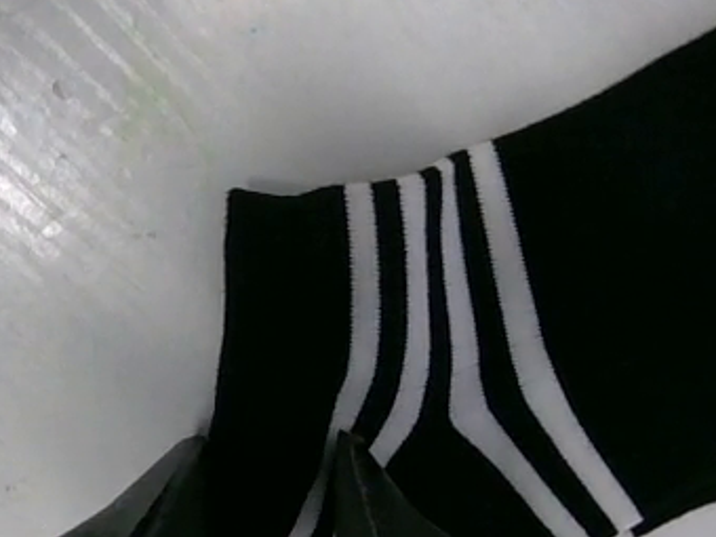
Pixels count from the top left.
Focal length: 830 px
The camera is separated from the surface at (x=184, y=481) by 12.0 cm.
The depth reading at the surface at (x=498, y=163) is 13.4 cm.
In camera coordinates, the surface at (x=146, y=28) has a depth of 12.8 cm.
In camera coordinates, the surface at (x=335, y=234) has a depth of 13.3 cm.
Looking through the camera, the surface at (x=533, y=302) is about 13.8 cm away.
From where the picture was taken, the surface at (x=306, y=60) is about 13.1 cm away.
